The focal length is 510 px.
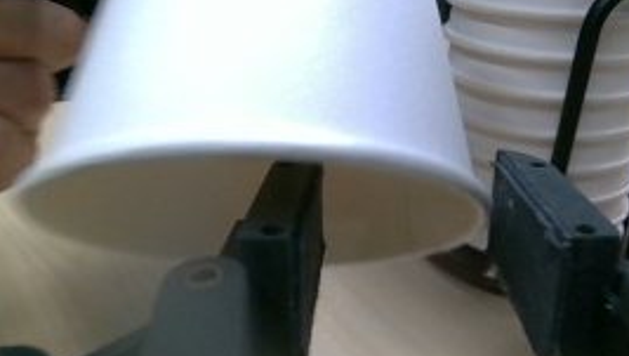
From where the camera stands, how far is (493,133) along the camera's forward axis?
19.5 cm

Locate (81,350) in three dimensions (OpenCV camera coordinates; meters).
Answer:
(-0.085, 0.063, 0.199)

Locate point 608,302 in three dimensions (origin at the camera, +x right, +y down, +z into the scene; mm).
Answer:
(43, 18, 72)

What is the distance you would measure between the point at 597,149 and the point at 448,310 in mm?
85

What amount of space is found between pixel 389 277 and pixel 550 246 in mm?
153

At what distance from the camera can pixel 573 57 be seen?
162 mm

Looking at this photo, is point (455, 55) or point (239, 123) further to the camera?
point (455, 55)

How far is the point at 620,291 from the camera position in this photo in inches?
2.76

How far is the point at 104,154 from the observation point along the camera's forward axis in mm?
79

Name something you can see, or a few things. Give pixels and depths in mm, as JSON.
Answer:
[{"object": "cup", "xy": [255, 55], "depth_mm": 80}]

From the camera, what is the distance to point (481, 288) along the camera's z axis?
215 mm

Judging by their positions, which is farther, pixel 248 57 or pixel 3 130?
pixel 3 130

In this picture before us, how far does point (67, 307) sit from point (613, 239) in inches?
8.28

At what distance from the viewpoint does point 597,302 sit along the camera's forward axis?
0.073 metres

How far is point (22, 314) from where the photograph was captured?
0.711 ft

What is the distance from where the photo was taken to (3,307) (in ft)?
0.725

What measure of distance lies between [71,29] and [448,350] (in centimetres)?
17.6

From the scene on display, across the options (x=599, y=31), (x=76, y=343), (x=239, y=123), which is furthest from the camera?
(x=76, y=343)
